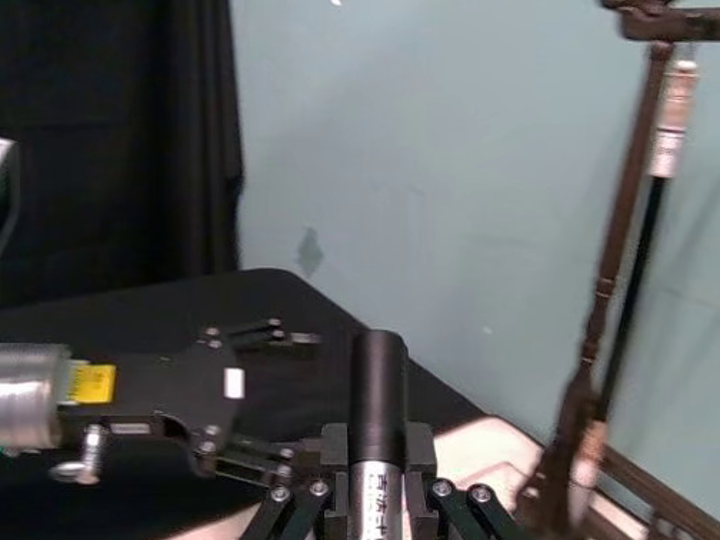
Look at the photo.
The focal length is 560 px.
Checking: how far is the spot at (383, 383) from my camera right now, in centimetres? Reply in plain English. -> The camera sees the spot at (383, 383) at a depth of 16.6 centimetres.
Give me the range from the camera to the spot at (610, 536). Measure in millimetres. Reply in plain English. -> The z-distance from the camera to the spot at (610, 536) is 320 millimetres.
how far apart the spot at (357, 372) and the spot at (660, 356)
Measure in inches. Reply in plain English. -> The distance separating the spot at (357, 372) and the spot at (660, 356) is roughly 11.8 inches.
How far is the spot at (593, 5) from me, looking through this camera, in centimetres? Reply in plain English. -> The depth of the spot at (593, 5) is 38.6 centimetres.
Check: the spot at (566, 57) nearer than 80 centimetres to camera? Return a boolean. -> true
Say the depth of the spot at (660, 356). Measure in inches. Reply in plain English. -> The distance between the lens and the spot at (660, 356) is 15.2 inches.
